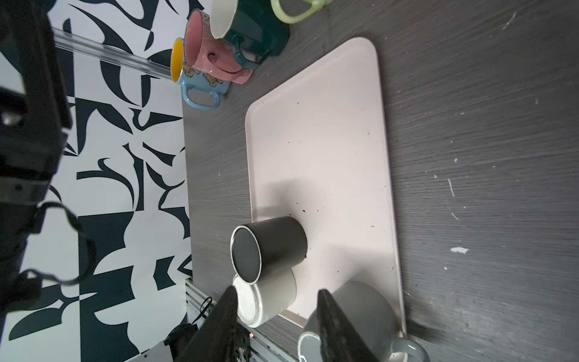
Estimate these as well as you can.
Query: To get to the black mug at (268, 246), does the grey mug at (368, 312) need to travel up or down in the frame?
Result: up
Query: Which way must the grey mug at (368, 312) move to reach the black mug at (268, 246), left or right?
Result: left
